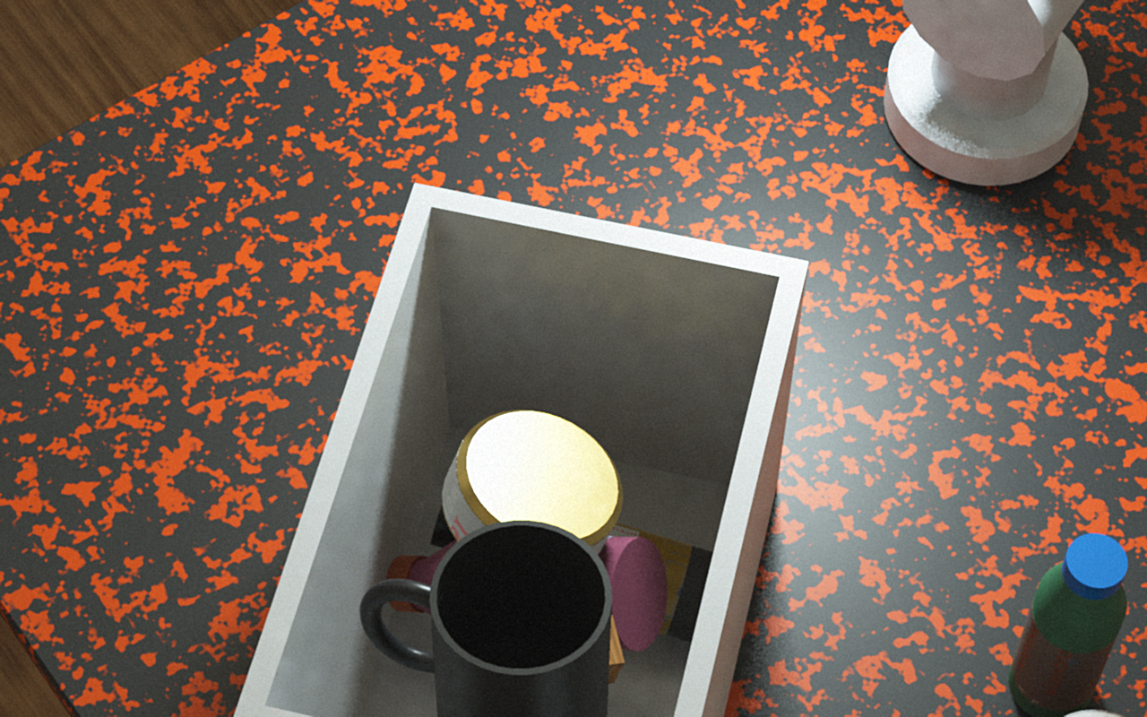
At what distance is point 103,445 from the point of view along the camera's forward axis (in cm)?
144.5

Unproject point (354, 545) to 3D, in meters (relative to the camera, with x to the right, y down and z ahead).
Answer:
(-0.107, 0.092, 1.247)

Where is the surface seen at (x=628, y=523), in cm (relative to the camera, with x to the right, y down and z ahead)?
(3.1, 9.2, 141.5)

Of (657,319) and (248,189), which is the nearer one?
(657,319)

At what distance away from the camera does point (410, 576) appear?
132.8cm

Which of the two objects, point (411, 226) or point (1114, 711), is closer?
point (411, 226)

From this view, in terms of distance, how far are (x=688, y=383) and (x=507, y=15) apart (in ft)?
1.195

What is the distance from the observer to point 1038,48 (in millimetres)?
1417

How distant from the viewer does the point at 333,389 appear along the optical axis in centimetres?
146.5

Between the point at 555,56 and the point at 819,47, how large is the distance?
16.6cm

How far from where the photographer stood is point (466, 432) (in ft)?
4.744

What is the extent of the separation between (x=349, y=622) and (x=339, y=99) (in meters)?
0.421

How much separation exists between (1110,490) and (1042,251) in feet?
0.537

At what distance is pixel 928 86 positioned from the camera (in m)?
1.535

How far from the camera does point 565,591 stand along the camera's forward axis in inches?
46.46

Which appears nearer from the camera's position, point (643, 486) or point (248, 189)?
point (643, 486)

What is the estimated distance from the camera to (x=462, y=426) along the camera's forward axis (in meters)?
1.444

